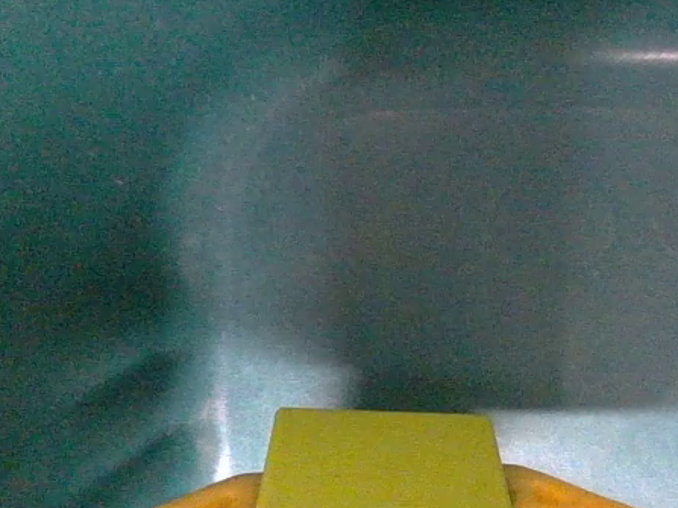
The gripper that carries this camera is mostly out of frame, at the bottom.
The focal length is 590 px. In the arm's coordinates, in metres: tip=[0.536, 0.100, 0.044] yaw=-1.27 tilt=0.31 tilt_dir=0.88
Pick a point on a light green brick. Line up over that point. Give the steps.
Light green brick: pixel (386, 481)
Going straight down, the gripper lands at: (377, 501)
Gap right in the image ≈ 0.004 m
Gap up in the image ≈ 0.011 m
Image right, in the arm's axes = (cos(yaw), sin(yaw)) = (cos(-1.27), sin(-1.27)) = (0.296, -0.955)
Image up, in the arm's axes = (-sin(yaw), cos(yaw)) = (0.955, 0.296)
Move = gap right × image right + gap up × image up = 0.004 × (0.296, -0.955) + 0.011 × (0.955, 0.296) = (0.012, -0.001) m
Target = tip + move = (0.536, 0.100) + (0.012, -0.001) = (0.548, 0.099) m
Length of the move = √(0.012² + (-0.001)²) = 0.012 m
Already lined up (within 0.02 m)? 0.012 < 0.02, so yes
